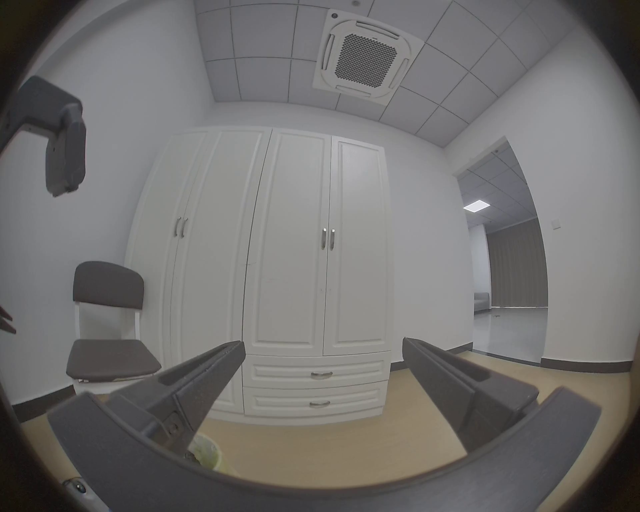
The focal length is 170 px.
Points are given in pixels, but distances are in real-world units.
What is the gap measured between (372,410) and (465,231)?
2311 millimetres

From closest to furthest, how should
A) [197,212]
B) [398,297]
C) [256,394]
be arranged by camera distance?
[256,394] < [197,212] < [398,297]

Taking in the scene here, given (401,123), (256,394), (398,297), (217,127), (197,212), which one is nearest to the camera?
(256,394)

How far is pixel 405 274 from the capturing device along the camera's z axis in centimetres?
155.6

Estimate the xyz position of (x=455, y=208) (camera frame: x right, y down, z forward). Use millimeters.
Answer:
(1799, -632, 1892)

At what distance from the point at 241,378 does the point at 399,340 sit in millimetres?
1341

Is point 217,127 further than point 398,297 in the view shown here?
No

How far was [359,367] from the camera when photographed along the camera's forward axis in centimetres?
81.7

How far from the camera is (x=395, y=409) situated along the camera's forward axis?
827 mm

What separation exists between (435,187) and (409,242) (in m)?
0.958

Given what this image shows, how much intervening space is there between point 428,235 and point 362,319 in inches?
54.87

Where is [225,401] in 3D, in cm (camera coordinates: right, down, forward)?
(-49.0, 75.2, 66.3)

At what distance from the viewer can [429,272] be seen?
1.619 metres

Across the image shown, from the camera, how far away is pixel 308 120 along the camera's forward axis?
1696 millimetres

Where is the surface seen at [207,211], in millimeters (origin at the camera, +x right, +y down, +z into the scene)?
(-599, -240, 806)

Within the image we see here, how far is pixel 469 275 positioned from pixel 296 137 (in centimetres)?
240.7

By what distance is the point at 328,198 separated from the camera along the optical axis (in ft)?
3.093

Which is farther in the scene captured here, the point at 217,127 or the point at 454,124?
the point at 454,124

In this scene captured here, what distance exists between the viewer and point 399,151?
6.108 ft

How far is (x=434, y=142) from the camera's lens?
2072 millimetres

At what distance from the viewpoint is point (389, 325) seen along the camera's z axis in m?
0.888

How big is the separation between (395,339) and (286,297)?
3.850ft

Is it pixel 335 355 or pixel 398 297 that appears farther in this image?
pixel 398 297
